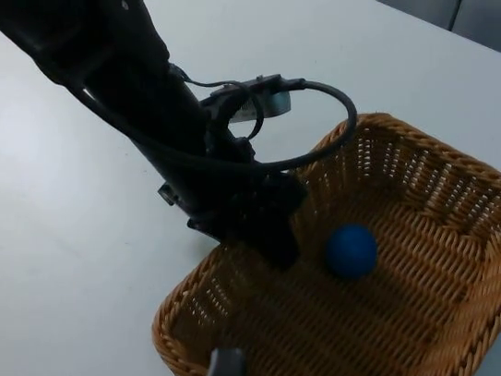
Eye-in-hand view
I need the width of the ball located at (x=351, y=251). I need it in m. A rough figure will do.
approximately 0.04m
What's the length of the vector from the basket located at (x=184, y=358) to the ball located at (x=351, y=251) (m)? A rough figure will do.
approximately 0.16m
